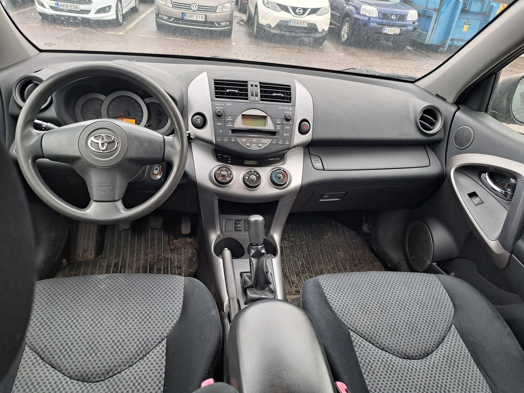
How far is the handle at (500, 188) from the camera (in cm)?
103.0
